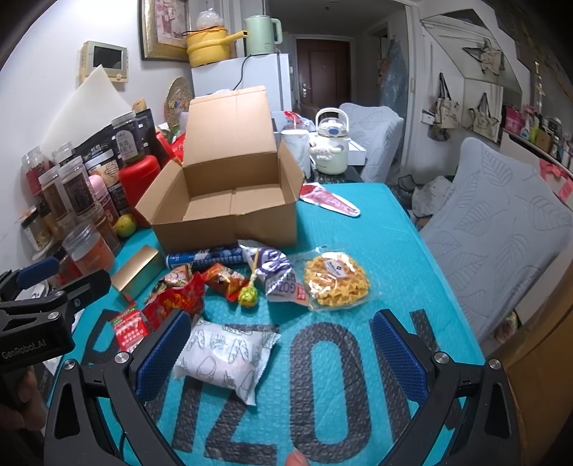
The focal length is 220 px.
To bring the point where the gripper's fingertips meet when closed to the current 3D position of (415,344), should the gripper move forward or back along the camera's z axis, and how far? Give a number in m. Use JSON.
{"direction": "back", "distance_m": 0.058}

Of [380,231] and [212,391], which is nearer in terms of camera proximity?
[212,391]

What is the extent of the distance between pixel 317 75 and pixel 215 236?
12.694 ft

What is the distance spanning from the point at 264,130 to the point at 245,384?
0.518 metres

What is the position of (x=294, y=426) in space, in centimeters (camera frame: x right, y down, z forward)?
(1.3, 18.0, 16.4)

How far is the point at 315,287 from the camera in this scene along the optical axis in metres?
0.276

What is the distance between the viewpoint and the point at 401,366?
0.236 feet

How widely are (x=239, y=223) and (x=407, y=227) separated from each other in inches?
12.19

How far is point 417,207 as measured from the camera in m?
1.403

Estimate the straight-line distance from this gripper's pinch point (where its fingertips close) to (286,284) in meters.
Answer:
0.141

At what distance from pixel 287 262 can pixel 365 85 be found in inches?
139.47

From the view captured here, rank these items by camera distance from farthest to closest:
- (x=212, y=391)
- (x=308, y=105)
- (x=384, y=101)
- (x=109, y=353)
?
(x=384, y=101) > (x=308, y=105) > (x=109, y=353) > (x=212, y=391)

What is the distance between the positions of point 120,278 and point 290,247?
0.293m

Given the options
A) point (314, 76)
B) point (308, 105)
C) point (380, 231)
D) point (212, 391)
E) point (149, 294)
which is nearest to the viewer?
point (212, 391)

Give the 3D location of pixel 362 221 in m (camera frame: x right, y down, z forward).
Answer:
(0.157, -0.045, 0.406)

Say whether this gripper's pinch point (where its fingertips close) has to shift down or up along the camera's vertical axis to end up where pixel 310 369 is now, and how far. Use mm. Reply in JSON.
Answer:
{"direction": "down", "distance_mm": 100}

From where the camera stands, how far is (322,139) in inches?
21.51

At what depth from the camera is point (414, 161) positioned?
1684 mm

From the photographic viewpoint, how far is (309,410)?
0.176m

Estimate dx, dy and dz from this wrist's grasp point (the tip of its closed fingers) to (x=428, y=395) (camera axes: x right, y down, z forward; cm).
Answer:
(4.5, 1.1, -8.3)

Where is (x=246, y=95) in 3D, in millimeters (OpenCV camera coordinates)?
(-99, -419, 511)

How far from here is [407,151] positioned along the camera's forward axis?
5.390ft

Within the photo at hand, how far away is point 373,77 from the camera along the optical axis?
7.374ft

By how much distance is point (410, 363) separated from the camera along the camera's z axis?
65 mm

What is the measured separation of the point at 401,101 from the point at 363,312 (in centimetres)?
208.2

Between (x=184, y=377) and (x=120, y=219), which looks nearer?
(x=184, y=377)
